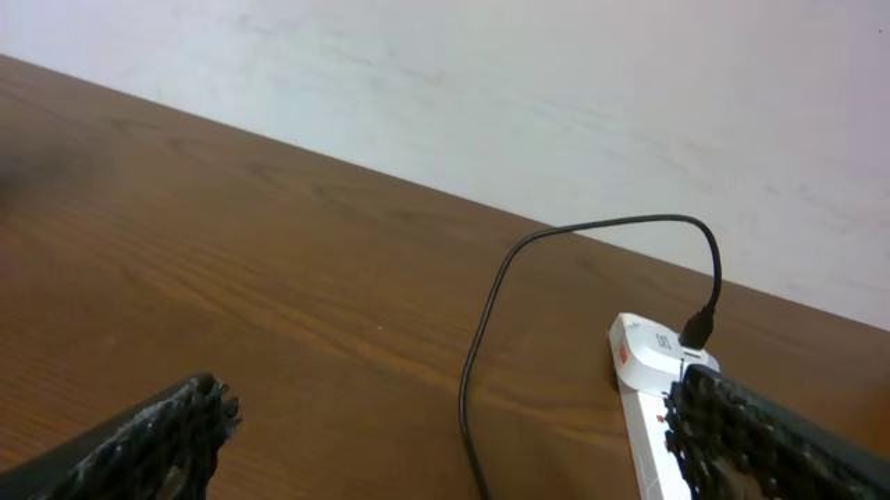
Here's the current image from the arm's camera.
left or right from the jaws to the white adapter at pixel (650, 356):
right
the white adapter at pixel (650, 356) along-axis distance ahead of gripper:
19.3 cm
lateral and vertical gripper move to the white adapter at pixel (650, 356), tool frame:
15.0 cm right, 13.6 cm down
